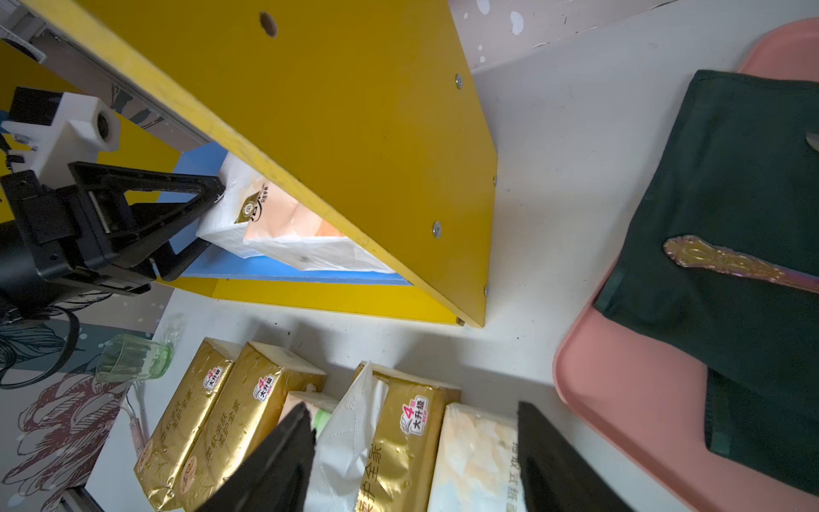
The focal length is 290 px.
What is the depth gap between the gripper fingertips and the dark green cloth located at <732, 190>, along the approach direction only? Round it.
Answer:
approx. 17 cm
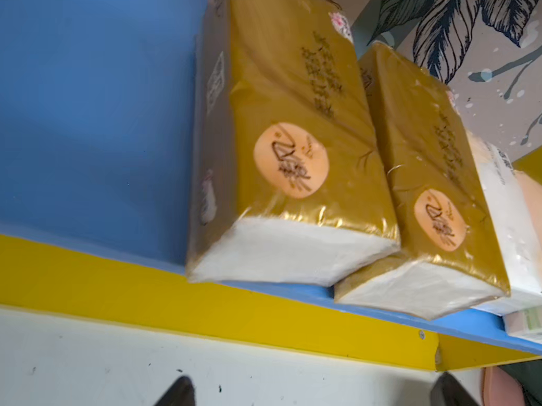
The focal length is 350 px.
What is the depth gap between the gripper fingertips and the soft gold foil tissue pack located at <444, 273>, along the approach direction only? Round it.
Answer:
approx. 8 cm
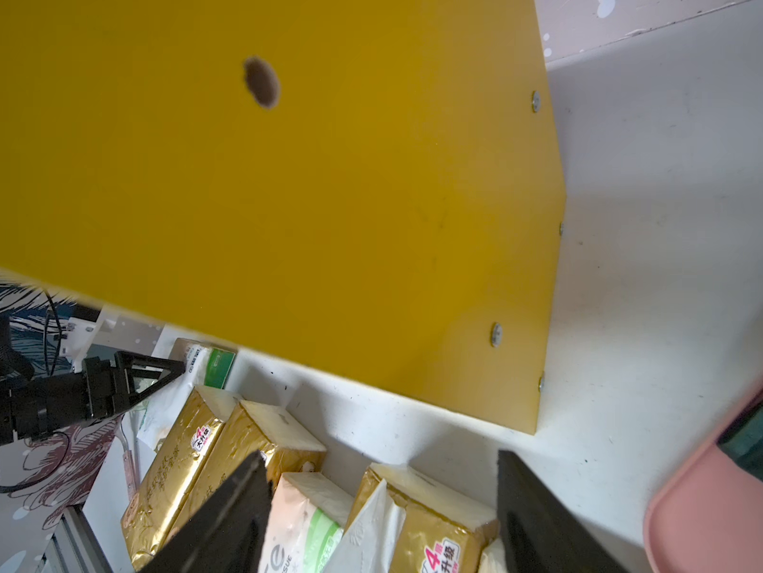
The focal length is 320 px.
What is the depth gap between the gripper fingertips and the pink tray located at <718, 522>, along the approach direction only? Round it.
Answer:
approx. 4 cm
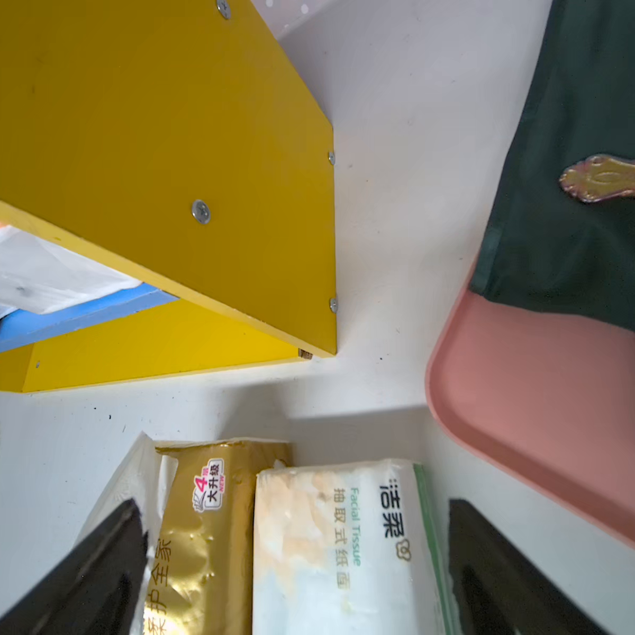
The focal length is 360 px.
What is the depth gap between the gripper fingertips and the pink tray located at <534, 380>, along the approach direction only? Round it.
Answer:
approx. 9 cm
